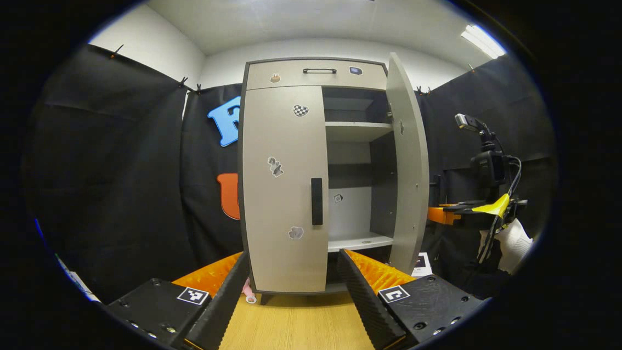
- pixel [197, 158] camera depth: 35 in
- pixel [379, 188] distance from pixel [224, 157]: 32 in
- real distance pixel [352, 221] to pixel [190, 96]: 52 in
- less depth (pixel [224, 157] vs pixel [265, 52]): pixel [224, 157]
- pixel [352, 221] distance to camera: 30 in
